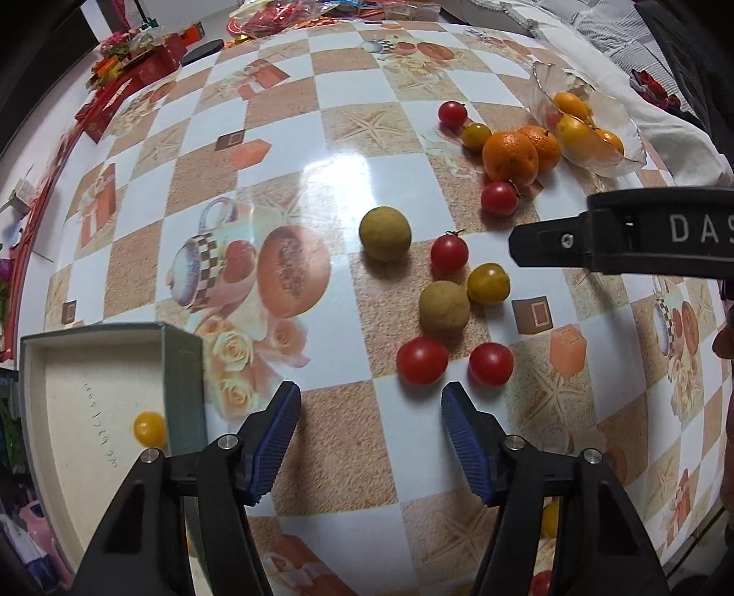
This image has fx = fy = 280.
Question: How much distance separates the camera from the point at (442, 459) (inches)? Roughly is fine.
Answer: 5

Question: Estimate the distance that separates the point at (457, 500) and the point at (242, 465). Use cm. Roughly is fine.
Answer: 11

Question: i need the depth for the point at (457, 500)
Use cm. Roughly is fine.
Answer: 12

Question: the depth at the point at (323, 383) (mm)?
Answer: 132

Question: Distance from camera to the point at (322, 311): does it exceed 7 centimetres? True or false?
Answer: true

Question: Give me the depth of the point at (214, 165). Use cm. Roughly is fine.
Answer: 17

